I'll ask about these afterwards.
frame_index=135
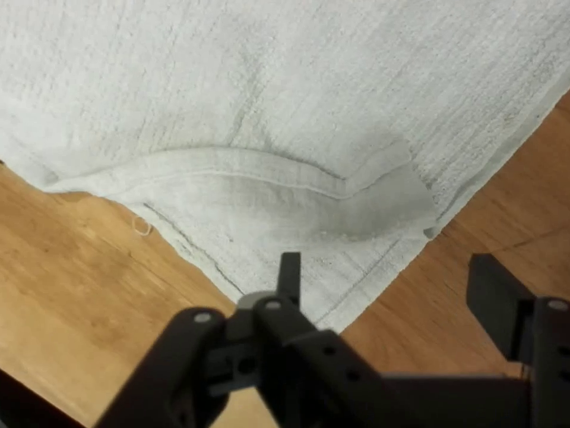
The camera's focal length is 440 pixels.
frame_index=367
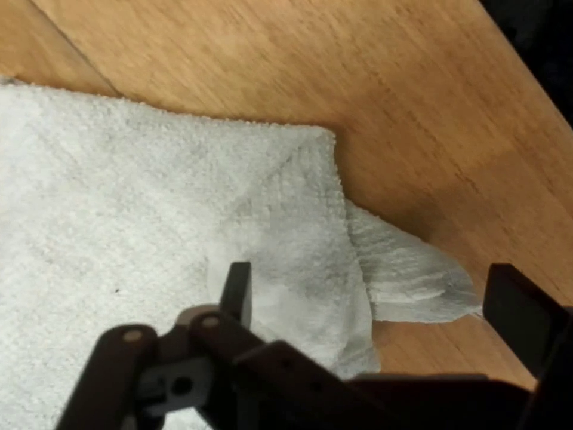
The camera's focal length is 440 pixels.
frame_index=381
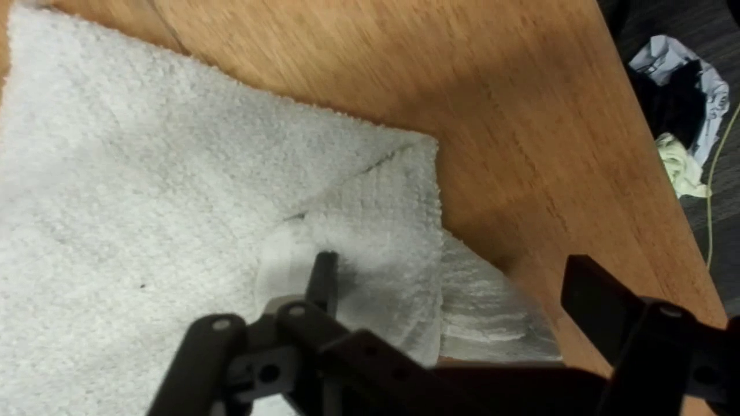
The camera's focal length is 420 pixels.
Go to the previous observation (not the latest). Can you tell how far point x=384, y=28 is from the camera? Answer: 19.0 centimeters
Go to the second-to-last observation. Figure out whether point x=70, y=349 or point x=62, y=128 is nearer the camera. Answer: point x=62, y=128
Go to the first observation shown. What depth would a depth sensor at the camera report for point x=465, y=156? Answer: 22.9 centimeters
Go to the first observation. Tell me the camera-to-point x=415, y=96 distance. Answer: 22.0 centimeters
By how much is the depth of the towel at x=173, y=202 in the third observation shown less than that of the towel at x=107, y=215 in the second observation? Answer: 3.9 centimeters
